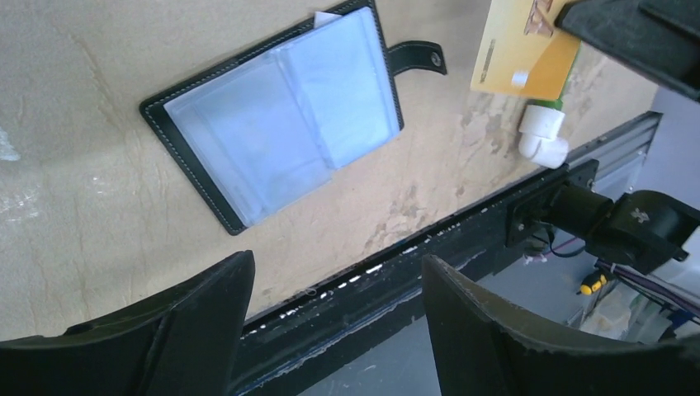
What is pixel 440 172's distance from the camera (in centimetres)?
35.0

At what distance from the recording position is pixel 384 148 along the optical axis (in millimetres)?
296

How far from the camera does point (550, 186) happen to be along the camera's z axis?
1.531 ft

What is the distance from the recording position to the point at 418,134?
0.31 m

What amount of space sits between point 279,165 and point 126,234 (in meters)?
0.10

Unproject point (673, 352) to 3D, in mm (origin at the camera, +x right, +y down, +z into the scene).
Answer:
(34, 16, 37)

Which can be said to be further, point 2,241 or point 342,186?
point 342,186

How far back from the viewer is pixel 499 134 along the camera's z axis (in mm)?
378

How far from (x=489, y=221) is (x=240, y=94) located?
336 millimetres

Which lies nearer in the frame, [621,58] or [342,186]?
[621,58]

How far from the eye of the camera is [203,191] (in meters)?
0.22

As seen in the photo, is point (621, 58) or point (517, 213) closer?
point (621, 58)

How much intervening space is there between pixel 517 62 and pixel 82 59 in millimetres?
226

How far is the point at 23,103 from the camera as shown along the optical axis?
16.1 centimetres

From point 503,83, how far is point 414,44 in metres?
0.08

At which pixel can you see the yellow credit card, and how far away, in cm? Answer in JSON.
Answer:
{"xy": [513, 49], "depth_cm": 20.1}

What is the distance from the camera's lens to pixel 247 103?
0.683 ft

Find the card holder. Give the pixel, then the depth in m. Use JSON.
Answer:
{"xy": [271, 116], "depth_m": 0.220}

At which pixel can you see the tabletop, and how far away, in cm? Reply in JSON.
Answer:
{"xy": [82, 214], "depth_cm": 19.3}

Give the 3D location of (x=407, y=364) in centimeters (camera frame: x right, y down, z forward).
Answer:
(6.8, 21.4, 46.3)
